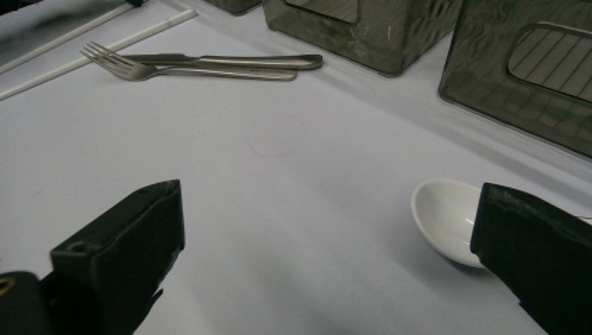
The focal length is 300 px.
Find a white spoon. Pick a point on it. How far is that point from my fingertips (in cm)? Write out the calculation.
Where the fingertips would meet: pixel (319, 185), depth ≈ 11.2 cm
White spoon: pixel (444, 198), depth ≈ 14.7 cm
Forward = object depth - fingertip depth = 14.7 - 11.2 = 3.5 cm
Right of the fingertips ≈ 6.4 cm
Down from the fingertips ≈ 0.9 cm
Total distance = √(forward² + right² + down²) = √(3.5² + 6.4² + 0.9²) = 7.3 cm
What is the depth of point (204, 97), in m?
0.24
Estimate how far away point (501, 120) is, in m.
0.18
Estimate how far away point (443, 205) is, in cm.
14.7
